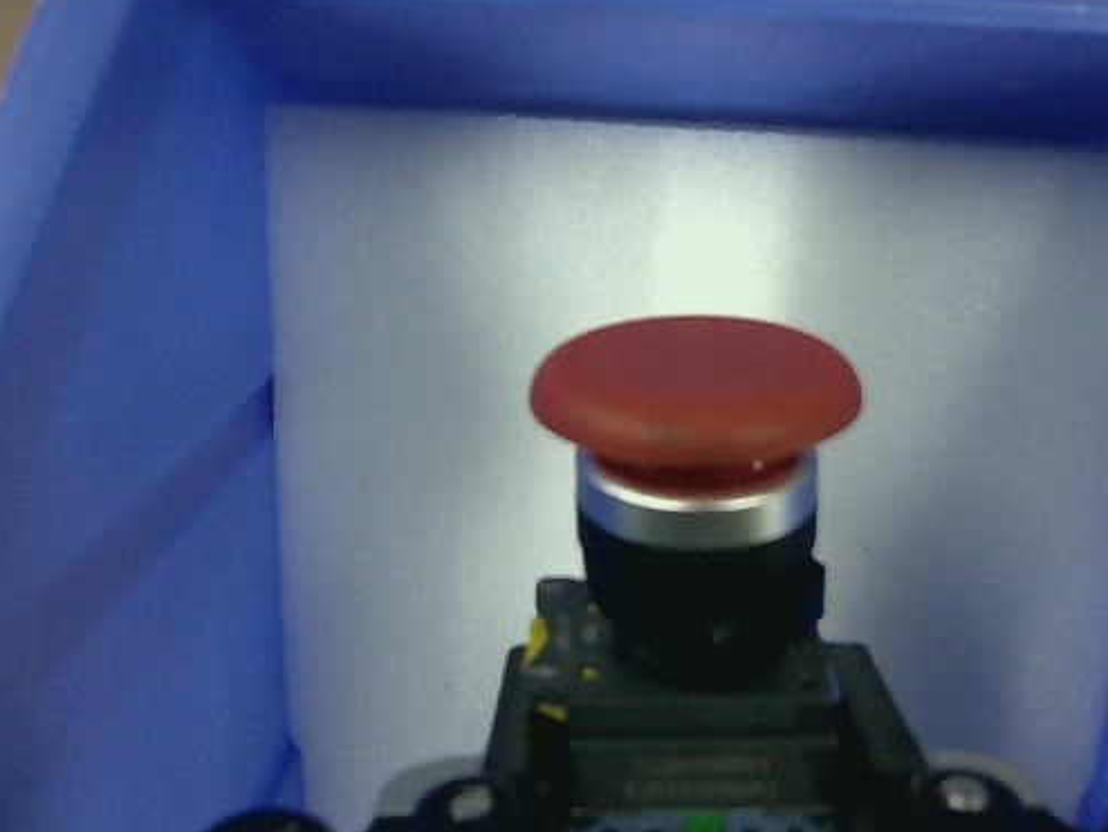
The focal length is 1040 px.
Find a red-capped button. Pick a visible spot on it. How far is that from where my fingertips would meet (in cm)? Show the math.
Where the fingertips would meet: pixel (686, 707), depth ≈ 16.0 cm
Red-capped button: pixel (682, 400), depth ≈ 12.9 cm
Ahead = object depth − fingertip depth = 12.9 − 16.0 = -3.1 cm
Right of the fingertips ≈ -0.3 cm
Down from the fingertips ≈ -4.9 cm
Distance = √(ahead² + right² + down²) = √((-3.1)² + (-0.3)² + (-4.9)²) = 5.8 cm
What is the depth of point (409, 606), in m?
0.216
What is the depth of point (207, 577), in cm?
17.7
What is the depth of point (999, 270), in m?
0.198
